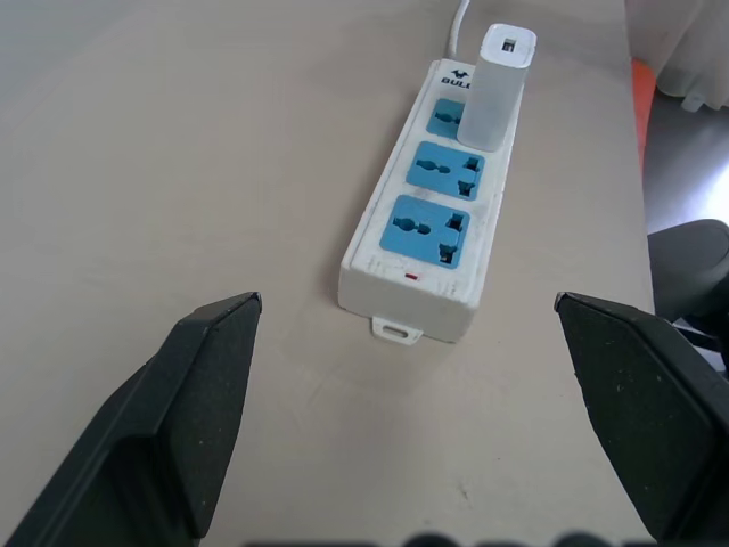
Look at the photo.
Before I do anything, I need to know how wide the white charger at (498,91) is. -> Around 23 millimeters across.
